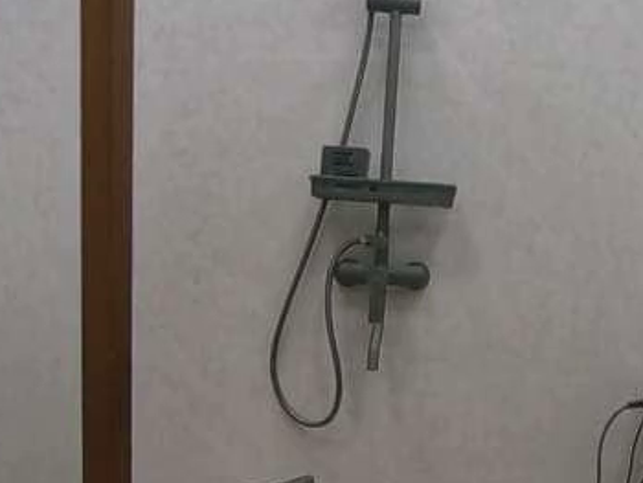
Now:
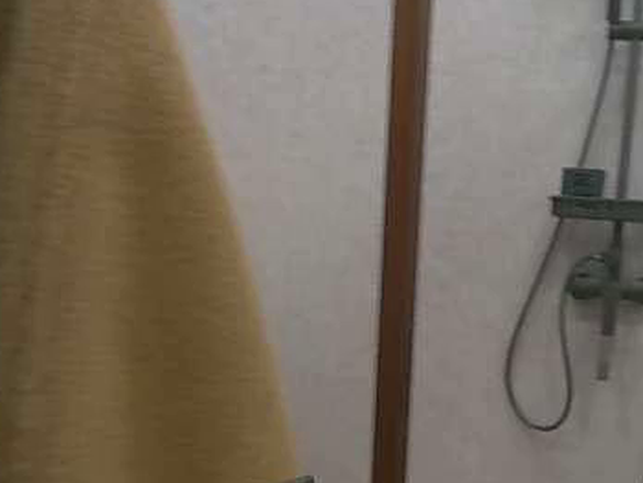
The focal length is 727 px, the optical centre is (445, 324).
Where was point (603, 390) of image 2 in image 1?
[374, 380]
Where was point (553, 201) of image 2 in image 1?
[313, 181]
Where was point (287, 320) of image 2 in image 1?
[10, 317]
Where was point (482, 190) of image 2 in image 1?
[237, 168]
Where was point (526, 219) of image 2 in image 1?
[287, 200]
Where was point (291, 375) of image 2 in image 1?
[18, 382]
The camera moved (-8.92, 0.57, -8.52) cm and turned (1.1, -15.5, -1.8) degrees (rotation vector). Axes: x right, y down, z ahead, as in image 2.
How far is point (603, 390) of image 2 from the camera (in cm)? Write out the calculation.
In image 1: (374, 380)
Lens distortion: small
With the camera's turn undone = (374, 380) rotated by (-1.1, 15.5, 1.8) degrees = (570, 396)
Shift in x = 570 − 603 = -33 px
Pixels from centre = 570 − 445 = 125 px
Depth = (focal length × move right − pixels from centre × move ahead) / shift = (727 × (-8.92) − 125 × (-8.52)) / (-33) = (-6484.84 − (-1065)) / (-33) = -5419.84 / (-33) = 164.2 cm
